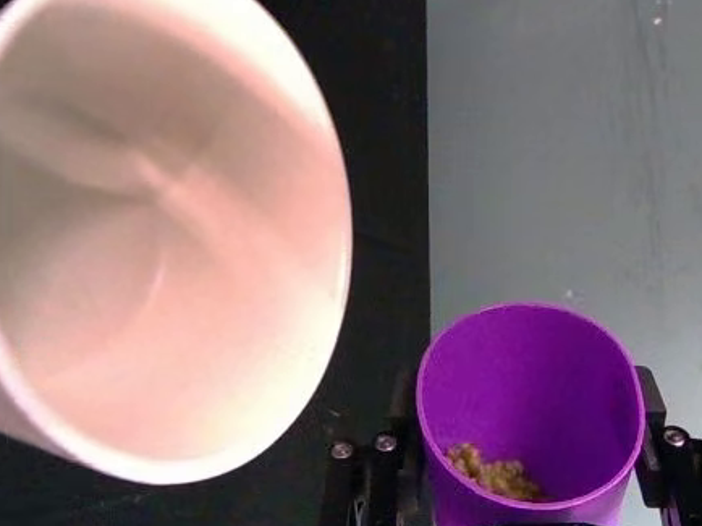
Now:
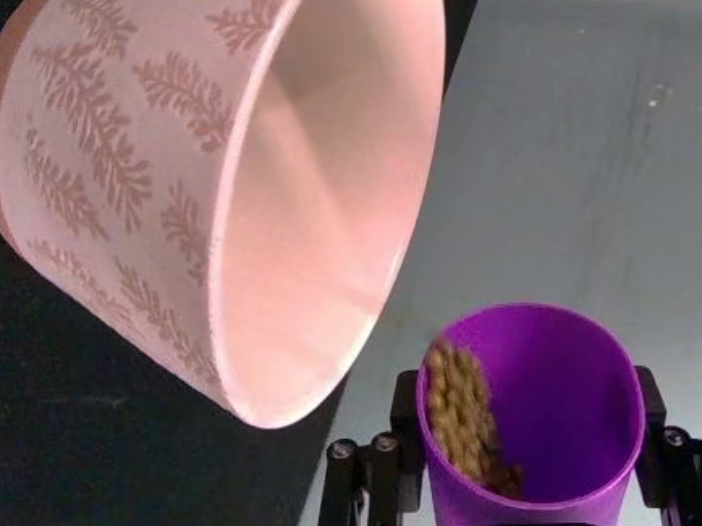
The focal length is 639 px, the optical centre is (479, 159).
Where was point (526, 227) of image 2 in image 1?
[579, 190]
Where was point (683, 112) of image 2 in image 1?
[691, 16]
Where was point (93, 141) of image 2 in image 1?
out of view
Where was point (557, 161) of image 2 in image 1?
[585, 114]
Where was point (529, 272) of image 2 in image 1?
[598, 232]
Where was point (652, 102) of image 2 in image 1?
[657, 20]
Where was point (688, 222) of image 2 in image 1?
out of view
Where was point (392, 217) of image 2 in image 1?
[327, 231]
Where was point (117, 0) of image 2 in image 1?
out of view
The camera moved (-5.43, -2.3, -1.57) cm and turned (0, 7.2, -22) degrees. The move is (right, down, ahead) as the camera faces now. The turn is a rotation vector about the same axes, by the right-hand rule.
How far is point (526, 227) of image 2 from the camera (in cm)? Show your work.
Match in image 1: (579, 190)
Lens distortion: small
With the camera's turn undone = (579, 190) rotated by (0, -7.2, 22) degrees = (481, 209)
Disparity in x = 481 - 526 = -45 px
Pixels from centre = 481 - 479 = 2 px
Depth = (focal length * move right - pixels from centre * move ahead) / disparity = (639 * (-5.43) - 2 * (-1.57)) / (-45) = (-3469.77 - (-3.14)) / (-45) = -3466.63 / (-45) = 77.0 cm
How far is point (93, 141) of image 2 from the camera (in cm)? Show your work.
Match in image 1: out of view, so can't triangulate
Estimated depth ≈ 12.4 cm
